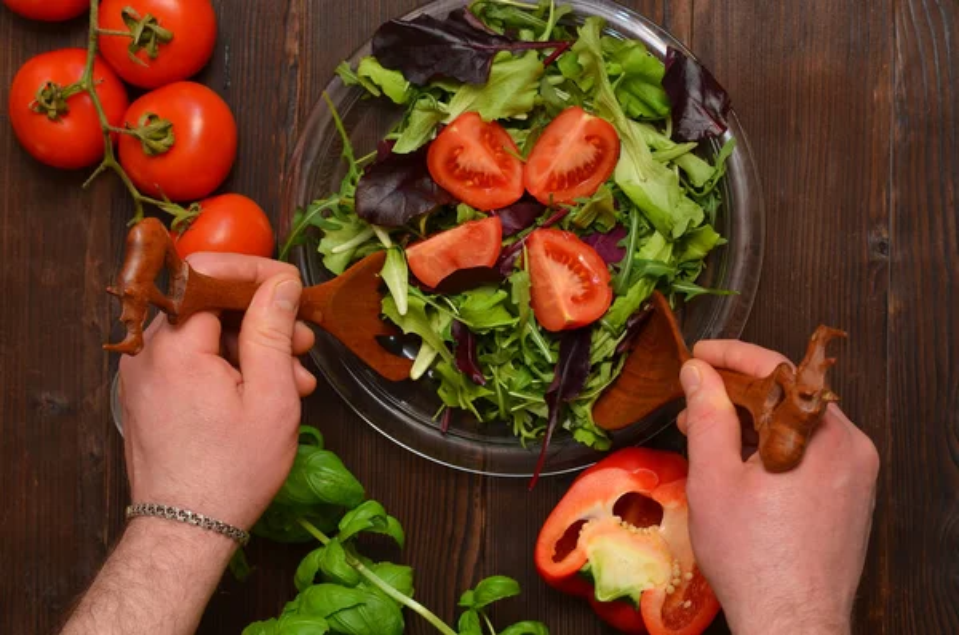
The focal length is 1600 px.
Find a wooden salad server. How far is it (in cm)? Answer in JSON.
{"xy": [203, 291], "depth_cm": 83.2}
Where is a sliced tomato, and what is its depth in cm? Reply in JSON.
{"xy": [566, 280], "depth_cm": 91.2}
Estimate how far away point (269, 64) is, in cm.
99.0
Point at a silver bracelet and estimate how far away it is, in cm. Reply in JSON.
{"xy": [187, 519], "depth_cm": 82.2}
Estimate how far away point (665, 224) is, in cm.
91.7
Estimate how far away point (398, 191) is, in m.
0.919
